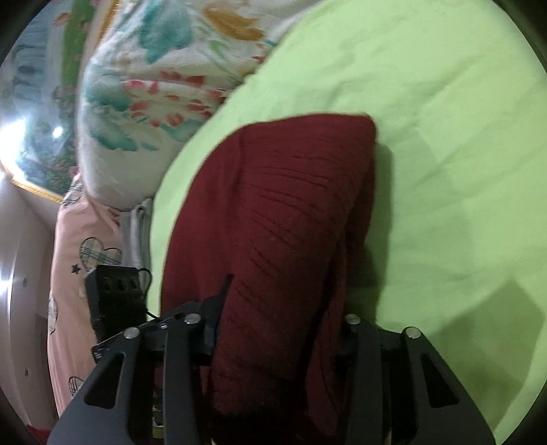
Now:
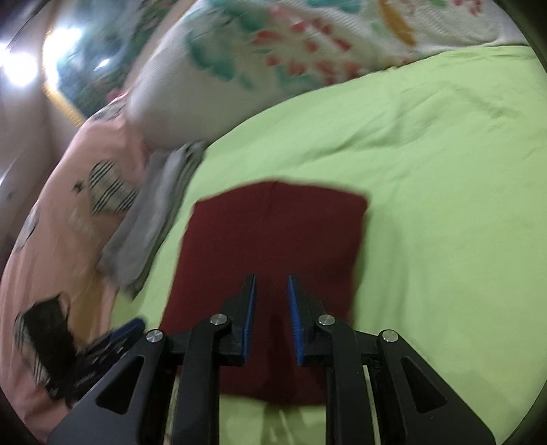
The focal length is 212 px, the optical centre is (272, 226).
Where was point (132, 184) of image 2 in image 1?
[114, 249]
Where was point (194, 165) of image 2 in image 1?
[148, 220]
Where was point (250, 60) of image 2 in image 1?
[140, 129]
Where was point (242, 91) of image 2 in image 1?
[150, 153]
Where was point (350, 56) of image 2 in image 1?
[208, 86]
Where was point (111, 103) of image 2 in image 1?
[73, 182]
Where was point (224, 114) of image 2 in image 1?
[149, 173]
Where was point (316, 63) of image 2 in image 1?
[186, 107]
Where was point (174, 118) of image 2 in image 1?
[120, 187]
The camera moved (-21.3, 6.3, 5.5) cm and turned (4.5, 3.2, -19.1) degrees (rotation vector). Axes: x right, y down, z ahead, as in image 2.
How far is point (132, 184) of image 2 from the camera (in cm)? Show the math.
In image 1: (114, 249)
Lens distortion: too large to triangulate
Depth by eye ≈ 64.5 cm
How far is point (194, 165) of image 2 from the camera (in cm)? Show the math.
In image 1: (148, 220)
Lens distortion: too large to triangulate
Depth by eye ≈ 57.4 cm
